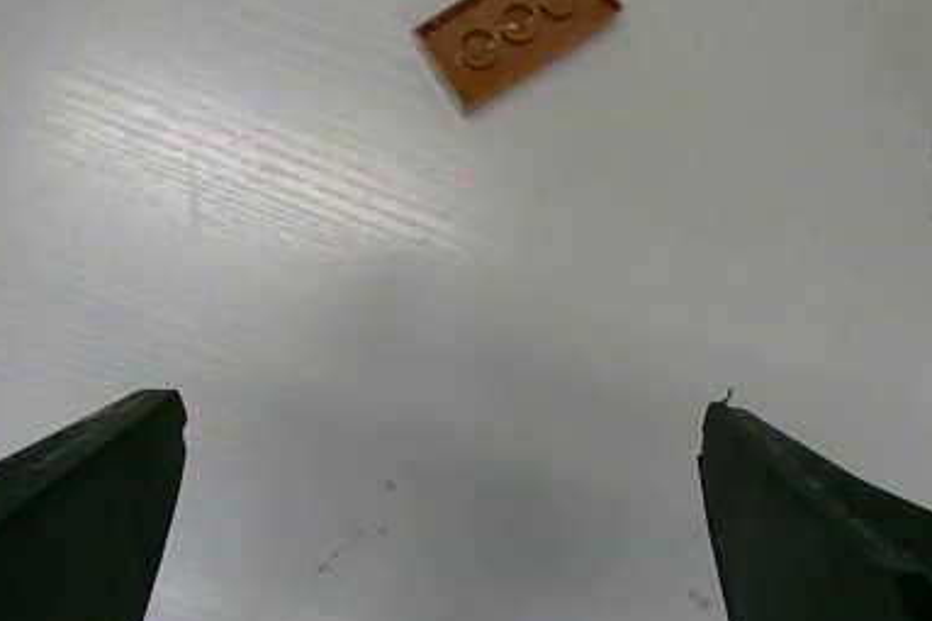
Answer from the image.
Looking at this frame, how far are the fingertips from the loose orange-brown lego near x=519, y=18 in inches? 8.1
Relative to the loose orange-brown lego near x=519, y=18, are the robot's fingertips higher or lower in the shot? lower
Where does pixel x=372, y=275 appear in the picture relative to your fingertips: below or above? above
